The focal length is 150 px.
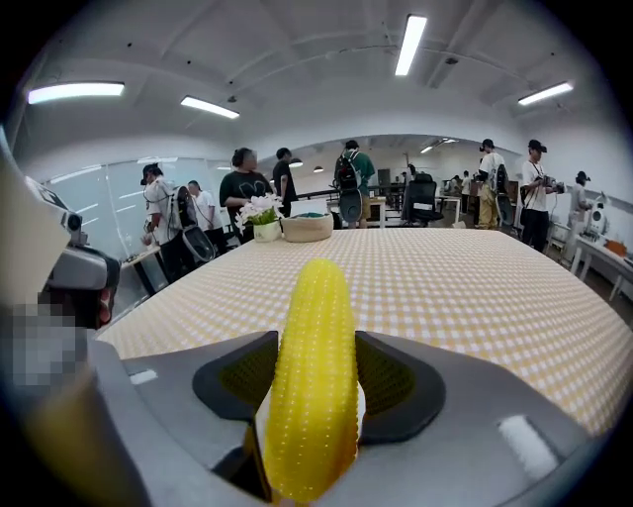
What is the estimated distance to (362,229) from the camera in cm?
61.0

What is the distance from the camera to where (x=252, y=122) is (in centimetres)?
289.4

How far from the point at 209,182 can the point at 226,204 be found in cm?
258.3

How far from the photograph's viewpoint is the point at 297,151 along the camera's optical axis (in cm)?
316.8

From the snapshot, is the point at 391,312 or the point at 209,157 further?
the point at 209,157

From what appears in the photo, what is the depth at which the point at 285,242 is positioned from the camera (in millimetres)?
576

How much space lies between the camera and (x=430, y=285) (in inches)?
8.66

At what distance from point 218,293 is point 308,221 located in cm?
34.3

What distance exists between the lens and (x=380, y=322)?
0.572ft

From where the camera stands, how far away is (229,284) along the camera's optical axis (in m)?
0.318

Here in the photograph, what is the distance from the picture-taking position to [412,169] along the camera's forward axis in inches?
94.84

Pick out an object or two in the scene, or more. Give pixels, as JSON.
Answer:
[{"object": "plate", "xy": [361, 405]}, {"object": "corn cob", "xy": [312, 366]}]

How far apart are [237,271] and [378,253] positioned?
37.6cm

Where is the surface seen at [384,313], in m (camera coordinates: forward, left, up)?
(0.187, -0.093, -0.078)

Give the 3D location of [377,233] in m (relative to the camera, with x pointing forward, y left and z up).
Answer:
(0.538, -0.232, 0.087)

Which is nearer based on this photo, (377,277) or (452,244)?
(377,277)

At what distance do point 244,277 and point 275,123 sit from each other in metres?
4.140

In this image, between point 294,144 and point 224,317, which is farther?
point 294,144
